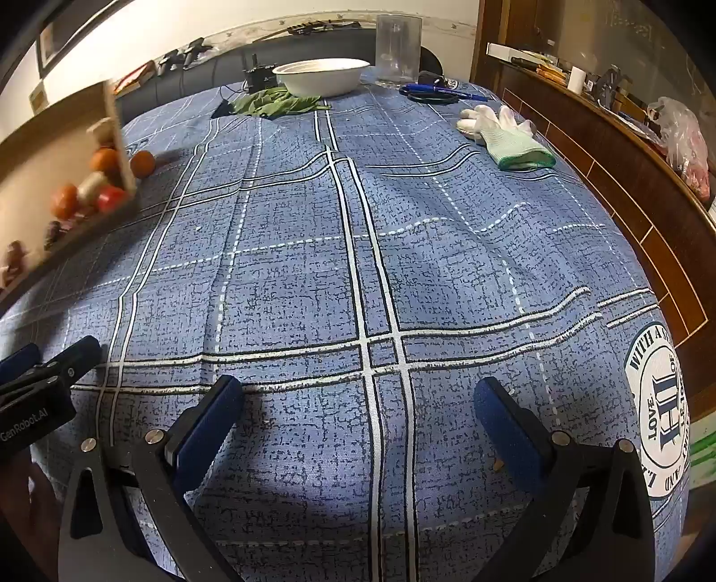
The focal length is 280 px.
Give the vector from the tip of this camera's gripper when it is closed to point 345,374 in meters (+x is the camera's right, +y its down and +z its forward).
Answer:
(-0.005, -0.006, -0.021)

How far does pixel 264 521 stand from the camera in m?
0.07

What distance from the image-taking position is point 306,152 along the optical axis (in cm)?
20.2

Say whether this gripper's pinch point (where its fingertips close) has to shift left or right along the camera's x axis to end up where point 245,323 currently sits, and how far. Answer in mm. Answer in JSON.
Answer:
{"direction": "left", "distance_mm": 54}

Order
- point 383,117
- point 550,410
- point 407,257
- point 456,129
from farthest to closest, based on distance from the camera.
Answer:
1. point 383,117
2. point 456,129
3. point 407,257
4. point 550,410

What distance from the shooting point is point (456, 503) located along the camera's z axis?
80mm

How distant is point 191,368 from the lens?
0.11 metres

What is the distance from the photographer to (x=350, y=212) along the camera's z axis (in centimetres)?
16.9

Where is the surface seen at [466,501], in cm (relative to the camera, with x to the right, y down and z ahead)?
(4.4, 7.9, 8.0)

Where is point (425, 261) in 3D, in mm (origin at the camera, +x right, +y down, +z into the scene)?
(39, -20, 147)

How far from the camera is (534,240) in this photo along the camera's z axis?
0.13 m

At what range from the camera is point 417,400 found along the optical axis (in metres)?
0.10

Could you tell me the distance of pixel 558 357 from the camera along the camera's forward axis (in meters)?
0.10

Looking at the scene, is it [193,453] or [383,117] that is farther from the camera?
[383,117]

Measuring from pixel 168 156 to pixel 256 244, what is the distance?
0.24 meters

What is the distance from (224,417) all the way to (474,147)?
24.3cm

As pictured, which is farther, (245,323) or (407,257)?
(407,257)

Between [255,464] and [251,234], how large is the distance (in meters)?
0.13

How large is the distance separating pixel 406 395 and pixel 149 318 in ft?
0.47

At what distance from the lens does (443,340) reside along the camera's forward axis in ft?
0.39

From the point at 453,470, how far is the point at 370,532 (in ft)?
0.13

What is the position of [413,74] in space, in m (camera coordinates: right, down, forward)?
(0.099, -0.383, 0.348)

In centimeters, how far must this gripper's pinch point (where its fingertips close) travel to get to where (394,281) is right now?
5.0

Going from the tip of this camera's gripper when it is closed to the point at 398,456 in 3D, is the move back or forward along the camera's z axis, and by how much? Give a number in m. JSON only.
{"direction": "back", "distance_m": 0.040}

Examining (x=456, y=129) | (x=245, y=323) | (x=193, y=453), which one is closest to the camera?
(x=193, y=453)

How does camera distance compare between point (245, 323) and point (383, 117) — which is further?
point (383, 117)

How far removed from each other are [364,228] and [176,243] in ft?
0.43
